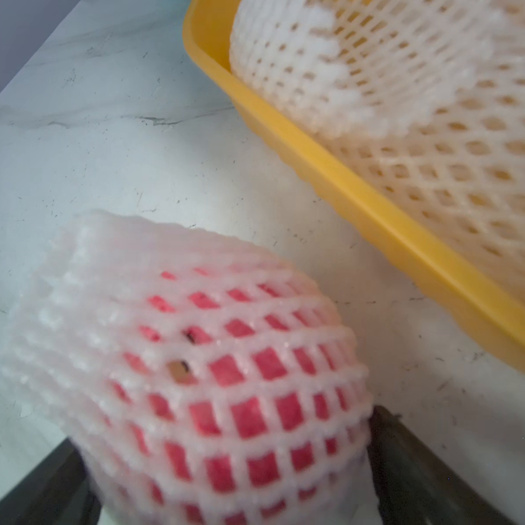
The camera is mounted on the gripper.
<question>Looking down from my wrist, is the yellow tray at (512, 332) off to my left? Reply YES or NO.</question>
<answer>NO</answer>
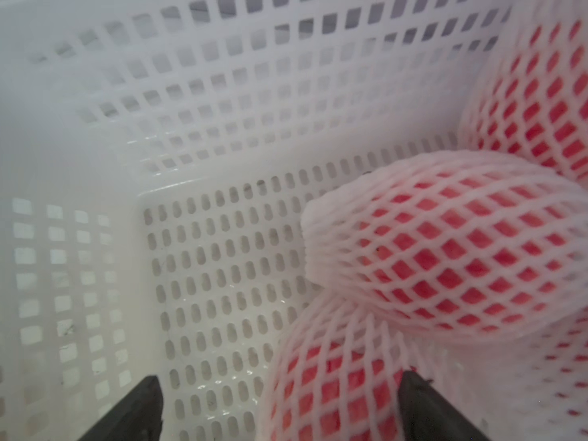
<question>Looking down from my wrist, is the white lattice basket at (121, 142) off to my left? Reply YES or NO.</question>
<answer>YES</answer>
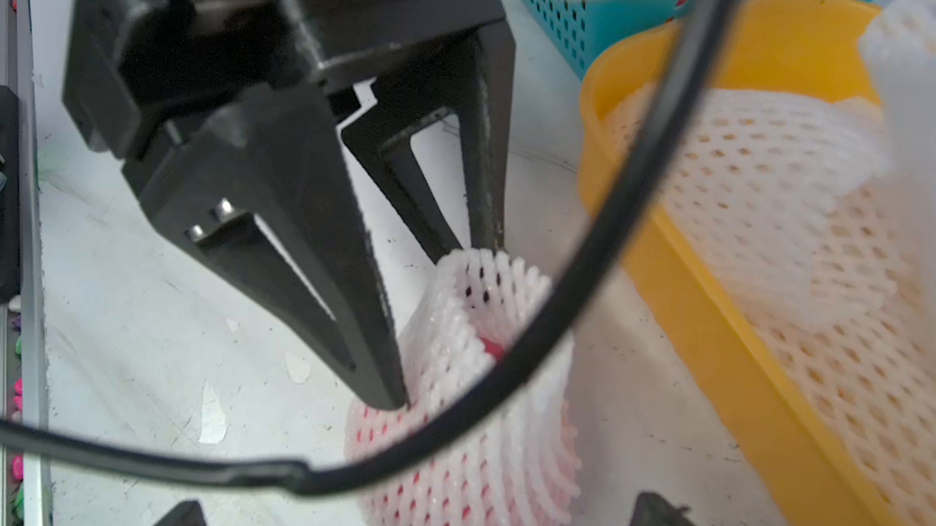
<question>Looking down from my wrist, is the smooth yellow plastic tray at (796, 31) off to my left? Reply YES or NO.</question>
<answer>NO</answer>
